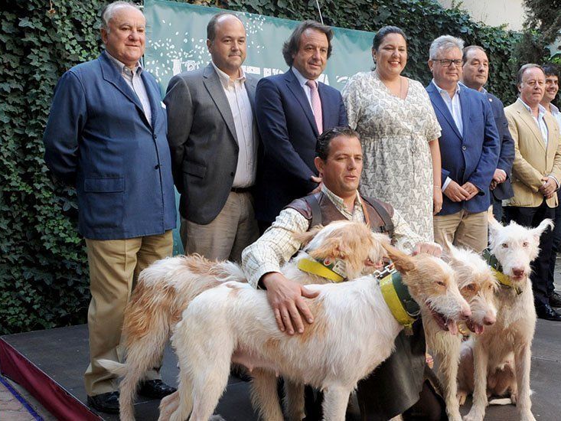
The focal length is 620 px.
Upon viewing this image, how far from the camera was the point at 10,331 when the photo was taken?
5.11 metres

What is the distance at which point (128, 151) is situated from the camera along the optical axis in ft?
10.3

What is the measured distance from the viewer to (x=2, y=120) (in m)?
4.89

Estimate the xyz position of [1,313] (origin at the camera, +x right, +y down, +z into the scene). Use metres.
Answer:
(-2.20, 0.81, 5.02)

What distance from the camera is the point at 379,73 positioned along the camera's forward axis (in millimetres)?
3799

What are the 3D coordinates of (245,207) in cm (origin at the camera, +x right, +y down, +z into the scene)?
(-20, -2, 359)

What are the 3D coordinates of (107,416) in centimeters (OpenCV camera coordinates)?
(-84, 100, 307)

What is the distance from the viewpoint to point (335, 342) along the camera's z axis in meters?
2.19

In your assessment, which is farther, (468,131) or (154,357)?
(468,131)

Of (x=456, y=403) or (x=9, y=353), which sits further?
(x=9, y=353)

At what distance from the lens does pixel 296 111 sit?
11.4 feet

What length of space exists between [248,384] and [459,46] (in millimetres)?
2618

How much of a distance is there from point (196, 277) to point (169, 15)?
125 inches

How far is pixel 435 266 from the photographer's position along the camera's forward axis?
2102 millimetres

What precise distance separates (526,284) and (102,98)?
2237 mm

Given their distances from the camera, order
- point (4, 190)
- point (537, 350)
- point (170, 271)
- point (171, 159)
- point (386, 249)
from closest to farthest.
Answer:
1. point (386, 249)
2. point (170, 271)
3. point (171, 159)
4. point (537, 350)
5. point (4, 190)

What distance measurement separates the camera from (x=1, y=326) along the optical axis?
199 inches

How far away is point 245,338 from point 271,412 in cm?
56

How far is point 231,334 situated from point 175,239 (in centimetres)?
330

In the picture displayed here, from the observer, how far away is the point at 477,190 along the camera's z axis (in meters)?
4.15

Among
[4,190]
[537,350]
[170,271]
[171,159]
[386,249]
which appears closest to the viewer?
[386,249]

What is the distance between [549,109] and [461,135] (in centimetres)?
215

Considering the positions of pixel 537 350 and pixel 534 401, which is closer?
pixel 534 401
